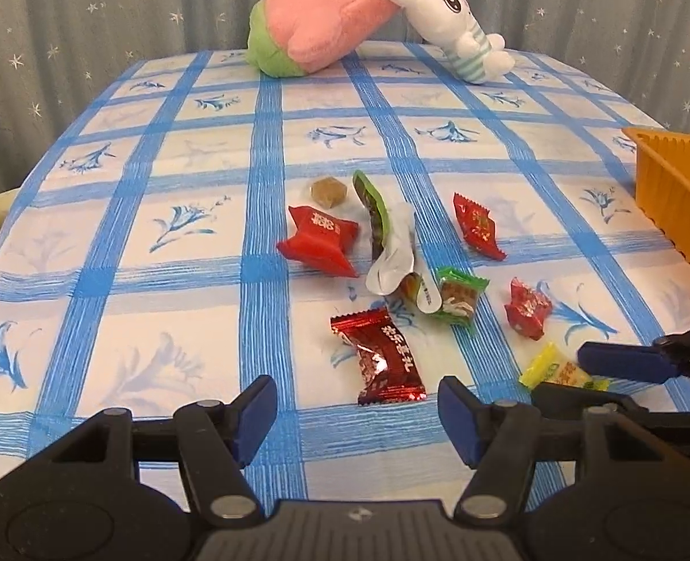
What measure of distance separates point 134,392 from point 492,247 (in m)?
0.224

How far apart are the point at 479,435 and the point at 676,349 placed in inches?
5.15

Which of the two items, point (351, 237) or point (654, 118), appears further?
point (654, 118)

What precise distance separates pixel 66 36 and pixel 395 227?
74.7 centimetres

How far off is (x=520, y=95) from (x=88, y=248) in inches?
20.43

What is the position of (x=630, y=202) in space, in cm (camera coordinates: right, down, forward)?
(26.4, -7.3, 33.0)

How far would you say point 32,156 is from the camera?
0.698 m

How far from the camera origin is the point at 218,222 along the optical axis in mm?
287

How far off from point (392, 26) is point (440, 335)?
632 millimetres

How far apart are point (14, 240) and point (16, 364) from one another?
13.0cm

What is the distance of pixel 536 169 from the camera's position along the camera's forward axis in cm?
35.3

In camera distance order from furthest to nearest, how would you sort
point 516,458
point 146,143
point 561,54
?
point 561,54 → point 146,143 → point 516,458

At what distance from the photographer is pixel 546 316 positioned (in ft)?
0.754

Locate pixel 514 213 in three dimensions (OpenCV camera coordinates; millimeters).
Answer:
(127, -51, 304)

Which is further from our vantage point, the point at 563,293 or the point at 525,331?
the point at 563,293

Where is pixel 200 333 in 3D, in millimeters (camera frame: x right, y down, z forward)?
(-78, 28, 221)

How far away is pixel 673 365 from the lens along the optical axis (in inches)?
5.80

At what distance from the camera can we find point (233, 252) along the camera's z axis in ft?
0.871

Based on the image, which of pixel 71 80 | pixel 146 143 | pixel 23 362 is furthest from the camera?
pixel 71 80

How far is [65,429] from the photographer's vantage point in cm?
17.2

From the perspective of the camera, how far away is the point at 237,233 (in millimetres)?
279

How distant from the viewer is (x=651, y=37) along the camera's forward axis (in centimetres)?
73.9

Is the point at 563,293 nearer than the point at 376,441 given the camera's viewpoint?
No
